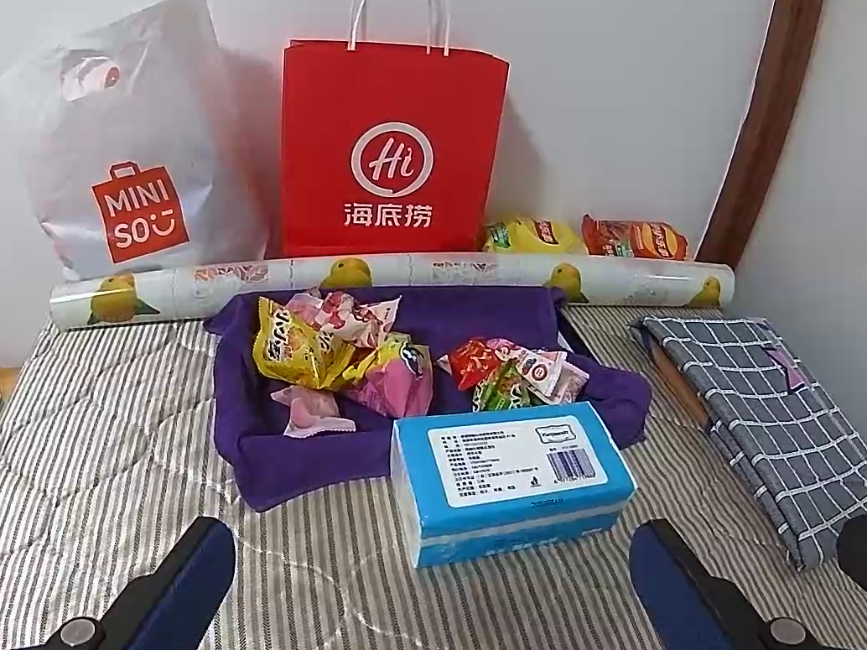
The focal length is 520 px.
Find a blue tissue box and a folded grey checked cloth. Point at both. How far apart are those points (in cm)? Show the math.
Blue tissue box: at (509, 478), depth: about 32.6 cm
Folded grey checked cloth: at (769, 419), depth: about 46.3 cm
Gap in the image plane: about 30.9 cm
Depth gap = 46.3 - 32.6 = 13.7 cm
Total distance = sqrt(gap in the image plane^2 + depth gap^2) = sqrt(30.9^2 + 13.7^2) = 33.8 cm
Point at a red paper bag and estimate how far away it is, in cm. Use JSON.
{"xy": [391, 151], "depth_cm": 49.1}
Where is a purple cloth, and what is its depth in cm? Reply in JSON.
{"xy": [291, 461], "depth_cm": 35.3}
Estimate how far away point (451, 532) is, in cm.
30.8
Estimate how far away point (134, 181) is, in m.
0.416
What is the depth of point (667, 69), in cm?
57.6
